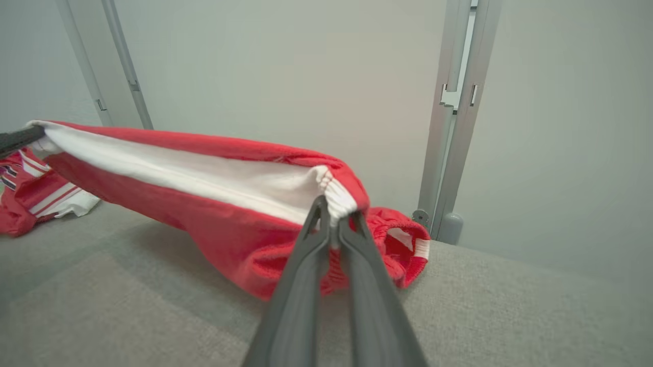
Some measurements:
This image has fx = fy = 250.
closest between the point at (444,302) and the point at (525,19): point at (444,302)
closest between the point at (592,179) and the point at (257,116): point at (592,179)
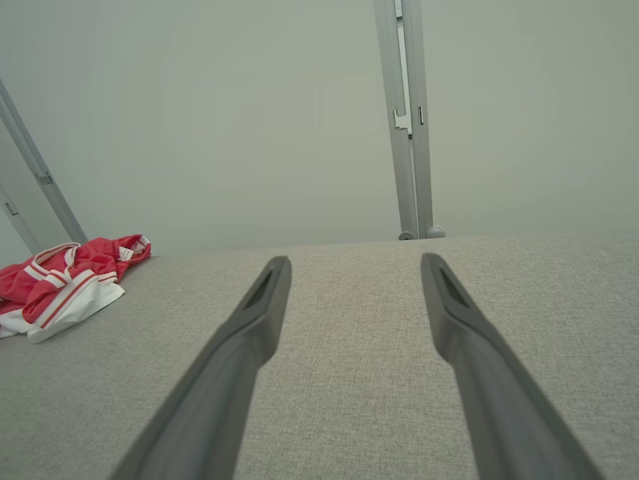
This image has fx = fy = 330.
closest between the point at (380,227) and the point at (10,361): point at (10,361)
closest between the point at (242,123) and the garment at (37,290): garment at (37,290)
